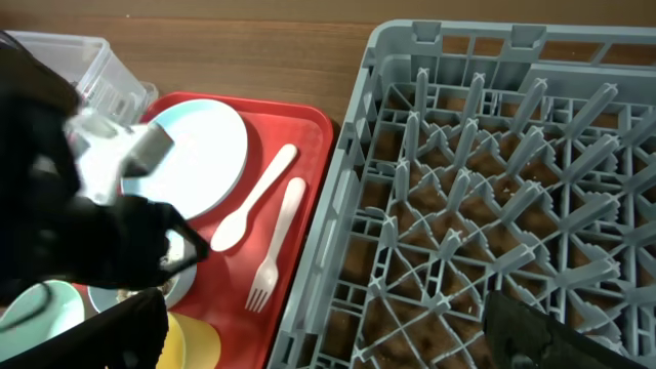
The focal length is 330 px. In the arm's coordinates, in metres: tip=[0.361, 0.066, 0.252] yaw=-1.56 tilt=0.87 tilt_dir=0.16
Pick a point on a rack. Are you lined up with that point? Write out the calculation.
Rack: pixel (482, 185)
Going straight down, the gripper lands at: (371, 327)
Error right in the image ~ 0.117 m
Error up in the image ~ 0.130 m
Image right, in the arm's axes = (cos(yaw), sin(yaw)) = (cos(-1.56), sin(-1.56)) = (0.011, -1.000)
Image up, in the arm's axes = (-sin(yaw), cos(yaw)) = (1.000, 0.011)
Move = error right * image right + error up * image up = 0.117 * (0.011, -1.000) + 0.130 * (1.000, 0.011) = (0.131, -0.116) m
Target = tip + move = (0.361, 0.066) + (0.131, -0.116) = (0.492, -0.050) m
Distance to move = sqrt(0.131**2 + (-0.116)**2) = 0.175 m
Lined up (within 0.02 m)? 0.175 >= 0.02, so no
